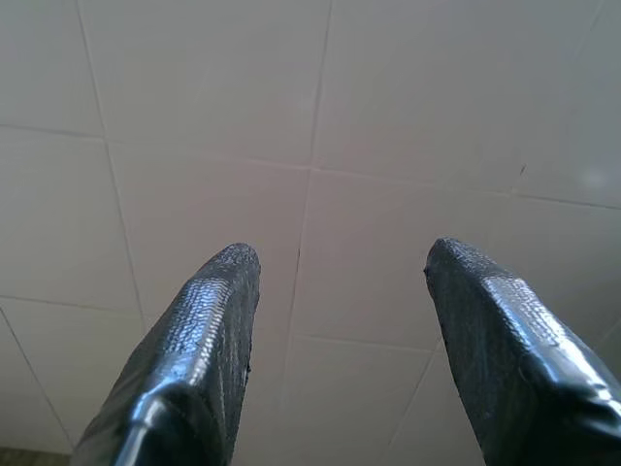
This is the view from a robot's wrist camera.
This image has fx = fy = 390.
Need depth of the point at (587, 45) from the camera. (Unit: centimetres) Answer: around 28.7 centimetres
Is the camera more than 80 centimetres away from the point at (523, 244)? Answer: no
How far back from the lens is the point at (416, 141)? (Unit: centimetres) Answer: around 33.6 centimetres
If you measured from the camera, would the point at (488, 222) or the point at (46, 386) be closer? Answer: the point at (488, 222)
Which has more distance from the camera: the point at (240, 267) or the point at (293, 278)? Answer: the point at (293, 278)
Let me check the distance from the point at (293, 278) to the point at (523, 244). (Unit: centimetres) Answer: around 23.7 centimetres
